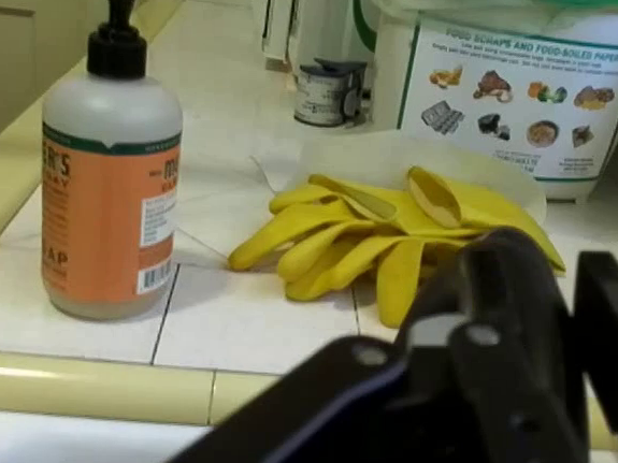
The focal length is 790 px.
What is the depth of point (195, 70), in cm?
90.0
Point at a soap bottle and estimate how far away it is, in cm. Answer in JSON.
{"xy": [111, 113], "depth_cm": 37.2}
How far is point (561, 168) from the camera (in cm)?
67.7
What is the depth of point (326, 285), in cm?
46.3
